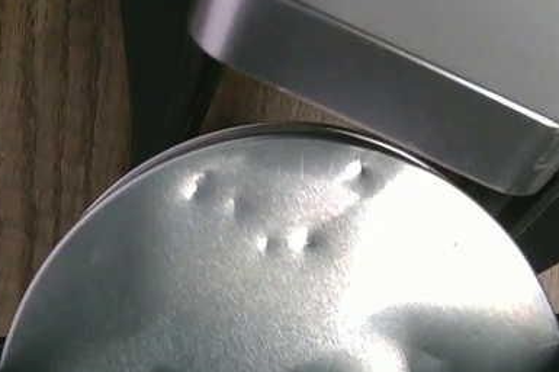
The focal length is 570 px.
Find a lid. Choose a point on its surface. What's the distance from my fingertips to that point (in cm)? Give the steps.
Where the fingertips would meet: at (289, 363), depth: about 9.5 cm
Lid: at (280, 342), depth: about 7.8 cm
Ahead = object depth - fingertip depth = 7.8 - 9.5 = -1.7 cm
Right of the fingertips: about -0.1 cm
Down from the fingertips: about -0.9 cm
Distance = sqrt(ahead^2 + right^2 + down^2) = sqrt((-1.7)^2 + (-0.1)^2 + (-0.9)^2) = 1.9 cm
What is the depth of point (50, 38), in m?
0.18
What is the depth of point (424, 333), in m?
0.08
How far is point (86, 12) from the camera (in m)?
0.18
